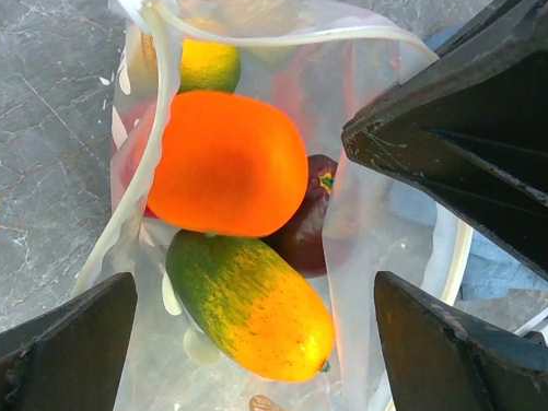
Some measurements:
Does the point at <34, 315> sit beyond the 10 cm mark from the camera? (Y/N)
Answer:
Y
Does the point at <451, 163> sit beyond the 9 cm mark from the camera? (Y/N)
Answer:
Y
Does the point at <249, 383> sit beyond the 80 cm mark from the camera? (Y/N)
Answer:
N
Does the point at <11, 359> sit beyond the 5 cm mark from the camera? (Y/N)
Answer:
Y
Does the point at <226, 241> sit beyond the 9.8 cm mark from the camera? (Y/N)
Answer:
Y
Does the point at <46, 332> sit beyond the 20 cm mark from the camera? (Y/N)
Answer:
N
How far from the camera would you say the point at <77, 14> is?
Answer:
30.7 cm
